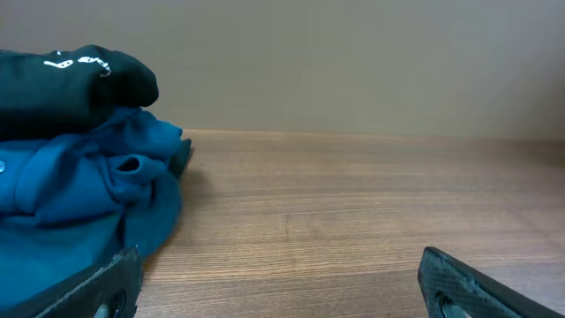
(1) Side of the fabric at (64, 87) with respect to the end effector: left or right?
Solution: Left.
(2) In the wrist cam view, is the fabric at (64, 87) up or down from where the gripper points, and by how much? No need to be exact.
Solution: 2 cm up.
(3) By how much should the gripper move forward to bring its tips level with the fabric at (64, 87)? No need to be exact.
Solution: 17 cm.
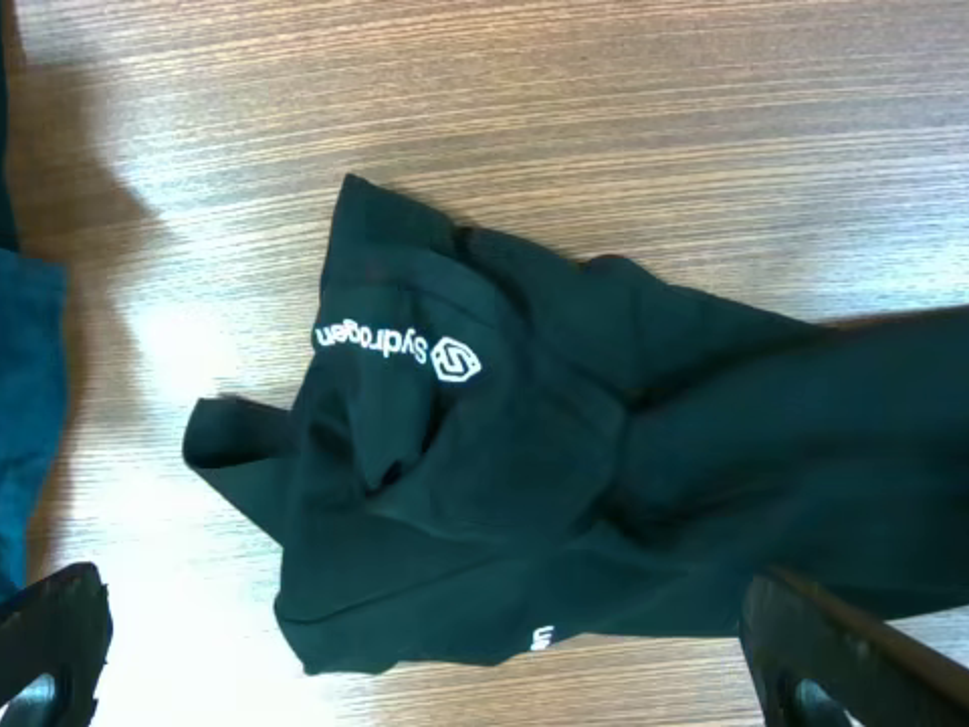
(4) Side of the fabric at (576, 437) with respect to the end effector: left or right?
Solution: Right.
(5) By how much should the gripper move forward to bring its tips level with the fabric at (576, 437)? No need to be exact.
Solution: 17 cm.
